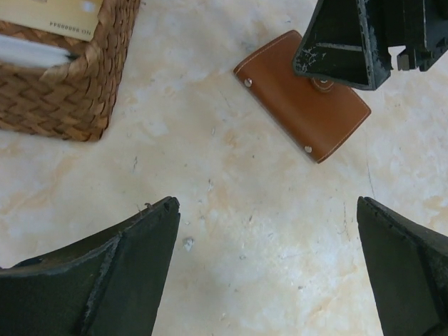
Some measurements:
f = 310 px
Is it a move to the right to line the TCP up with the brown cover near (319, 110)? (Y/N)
Y.

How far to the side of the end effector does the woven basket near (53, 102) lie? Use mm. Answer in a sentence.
Measured sideways from the fingers, the position of the woven basket near (53, 102) is 105 mm left.

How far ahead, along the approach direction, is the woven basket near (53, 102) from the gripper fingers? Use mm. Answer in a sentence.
The along-axis distance from the fingertips to the woven basket near (53, 102) works out to 38 mm.

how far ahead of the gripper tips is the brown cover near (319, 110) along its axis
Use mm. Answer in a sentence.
Moving straight along its axis, the tool tip reaches the level of the brown cover near (319, 110) after 119 mm.

